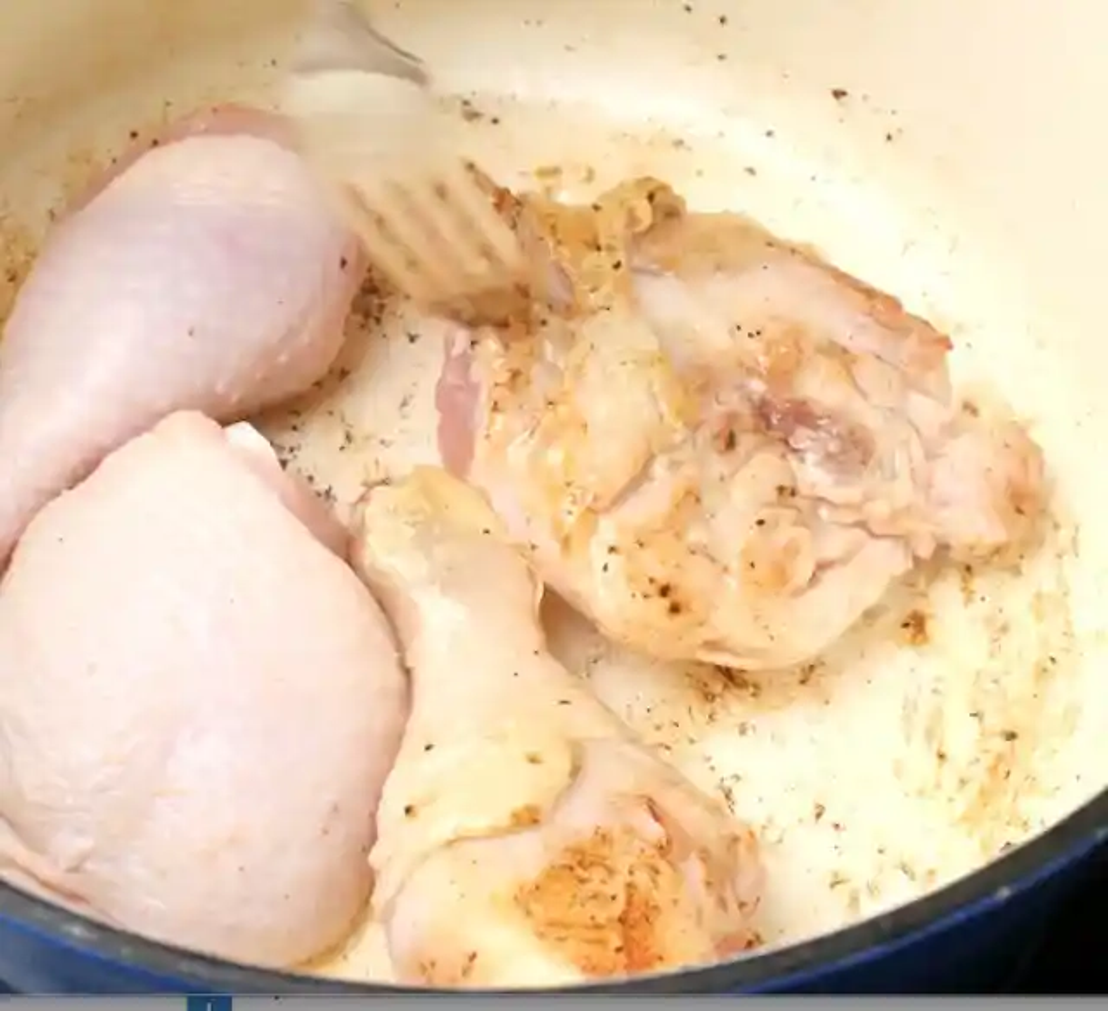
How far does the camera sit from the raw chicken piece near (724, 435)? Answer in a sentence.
In camera coordinates, the raw chicken piece near (724, 435) has a depth of 578 millimeters.

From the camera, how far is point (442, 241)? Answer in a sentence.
The camera sees point (442, 241) at a depth of 648 millimeters.

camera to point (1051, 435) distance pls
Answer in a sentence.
Relative to the camera, point (1051, 435) sits at a depth of 643 millimeters.

